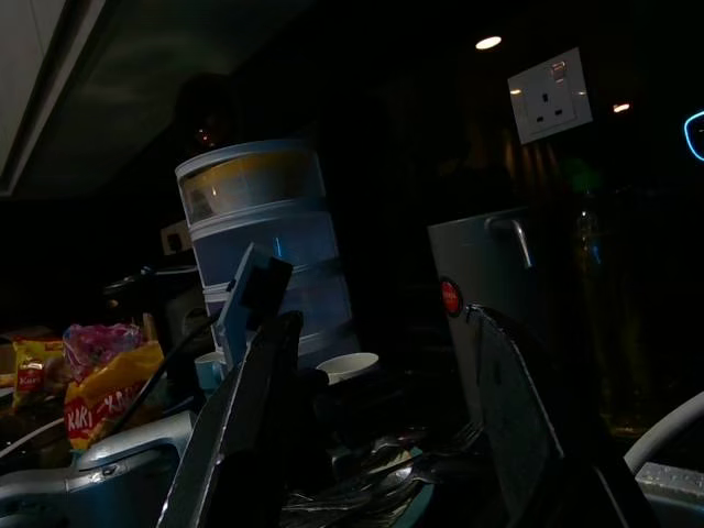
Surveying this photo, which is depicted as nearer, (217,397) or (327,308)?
(217,397)

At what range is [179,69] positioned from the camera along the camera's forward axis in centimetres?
81.4

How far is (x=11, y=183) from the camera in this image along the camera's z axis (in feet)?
4.05

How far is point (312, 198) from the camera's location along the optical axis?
66.9 centimetres

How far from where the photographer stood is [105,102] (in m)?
0.88

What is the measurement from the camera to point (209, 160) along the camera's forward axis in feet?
2.01

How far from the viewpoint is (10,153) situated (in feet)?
3.58

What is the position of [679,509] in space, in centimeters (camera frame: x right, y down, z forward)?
(27.2, 21.8, 37.7)

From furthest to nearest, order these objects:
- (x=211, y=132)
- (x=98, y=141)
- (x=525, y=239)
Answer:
1. (x=98, y=141)
2. (x=211, y=132)
3. (x=525, y=239)

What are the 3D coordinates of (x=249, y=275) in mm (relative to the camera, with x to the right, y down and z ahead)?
(-68, 14, 280)

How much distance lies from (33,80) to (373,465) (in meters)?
0.89

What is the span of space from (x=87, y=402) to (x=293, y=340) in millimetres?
732

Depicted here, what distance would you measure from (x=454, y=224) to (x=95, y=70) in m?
0.69

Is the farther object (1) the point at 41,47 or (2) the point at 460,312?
(1) the point at 41,47

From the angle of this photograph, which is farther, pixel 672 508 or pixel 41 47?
pixel 41 47

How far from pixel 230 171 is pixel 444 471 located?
459 mm

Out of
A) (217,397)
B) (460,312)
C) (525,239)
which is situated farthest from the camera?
(460,312)

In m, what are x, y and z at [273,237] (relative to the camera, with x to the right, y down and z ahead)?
(-0.121, -0.024, 0.639)

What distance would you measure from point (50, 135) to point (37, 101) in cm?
10.9

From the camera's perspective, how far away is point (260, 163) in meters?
0.62

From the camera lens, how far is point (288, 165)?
647mm

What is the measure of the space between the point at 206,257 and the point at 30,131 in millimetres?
641

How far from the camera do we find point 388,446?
44.2 cm
